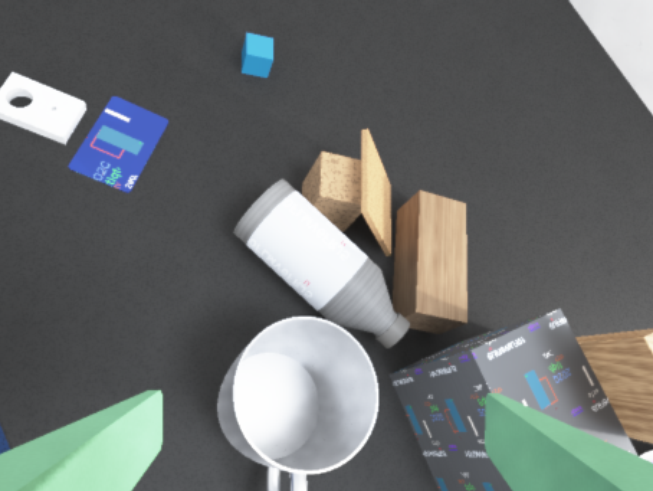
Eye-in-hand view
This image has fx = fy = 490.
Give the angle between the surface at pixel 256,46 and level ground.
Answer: 0 degrees.
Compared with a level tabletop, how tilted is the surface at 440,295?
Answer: 0 degrees.
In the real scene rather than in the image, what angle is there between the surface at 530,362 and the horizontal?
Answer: 0 degrees.
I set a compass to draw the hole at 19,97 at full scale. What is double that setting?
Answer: 20 millimeters.
